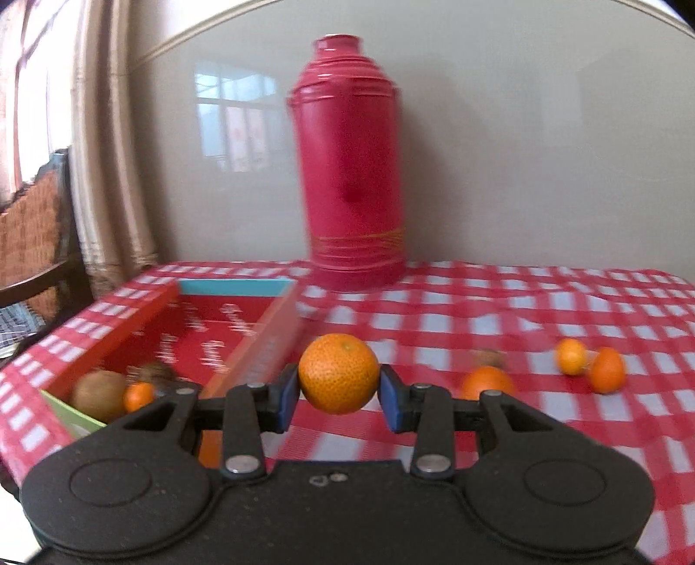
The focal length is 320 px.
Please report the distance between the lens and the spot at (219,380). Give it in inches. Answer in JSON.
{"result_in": 7.7}
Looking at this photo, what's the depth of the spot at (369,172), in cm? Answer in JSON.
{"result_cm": 37.3}
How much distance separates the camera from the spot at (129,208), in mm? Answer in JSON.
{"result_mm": 613}
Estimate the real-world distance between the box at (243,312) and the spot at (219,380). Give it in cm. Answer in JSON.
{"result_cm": 18.3}
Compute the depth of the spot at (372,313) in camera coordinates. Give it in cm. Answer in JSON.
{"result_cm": 37.7}
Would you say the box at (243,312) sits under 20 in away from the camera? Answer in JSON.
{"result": true}
